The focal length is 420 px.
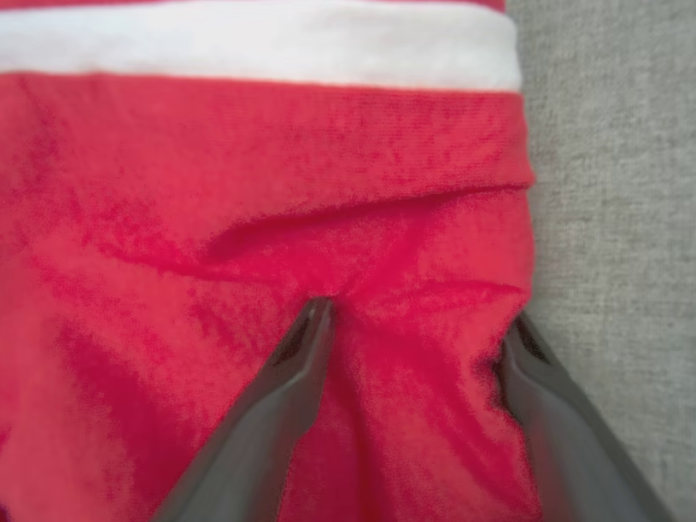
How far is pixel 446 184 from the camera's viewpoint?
0.312 ft

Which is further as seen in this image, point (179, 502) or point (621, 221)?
point (621, 221)

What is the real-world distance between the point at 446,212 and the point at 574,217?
2.8cm

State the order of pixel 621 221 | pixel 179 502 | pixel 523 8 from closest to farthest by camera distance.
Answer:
pixel 179 502 → pixel 621 221 → pixel 523 8

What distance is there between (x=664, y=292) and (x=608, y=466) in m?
0.040

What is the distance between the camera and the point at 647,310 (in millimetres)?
79

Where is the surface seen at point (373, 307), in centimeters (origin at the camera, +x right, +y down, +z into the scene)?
(0.6, 1.1, 10.2)

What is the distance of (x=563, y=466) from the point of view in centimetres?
6.3

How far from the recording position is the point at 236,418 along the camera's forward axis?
0.076 m

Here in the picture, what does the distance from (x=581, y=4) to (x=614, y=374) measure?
89mm

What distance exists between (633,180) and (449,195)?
40mm

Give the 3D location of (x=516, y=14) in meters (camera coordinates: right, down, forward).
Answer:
(0.044, -0.064, 0.106)

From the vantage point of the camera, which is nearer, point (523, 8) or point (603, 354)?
point (603, 354)

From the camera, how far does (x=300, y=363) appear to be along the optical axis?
0.087 meters

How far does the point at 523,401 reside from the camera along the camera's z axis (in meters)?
0.077

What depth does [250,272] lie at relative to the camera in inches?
4.33

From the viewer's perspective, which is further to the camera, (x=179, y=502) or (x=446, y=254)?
(x=446, y=254)

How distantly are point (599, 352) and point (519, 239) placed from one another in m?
0.029

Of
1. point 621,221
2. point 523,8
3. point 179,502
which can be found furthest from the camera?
point 523,8

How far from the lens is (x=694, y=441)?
0.071 m

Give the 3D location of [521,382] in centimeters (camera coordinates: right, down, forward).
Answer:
(3.4, 2.4, 7.8)

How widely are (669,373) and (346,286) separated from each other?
0.238 ft

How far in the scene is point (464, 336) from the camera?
0.289ft
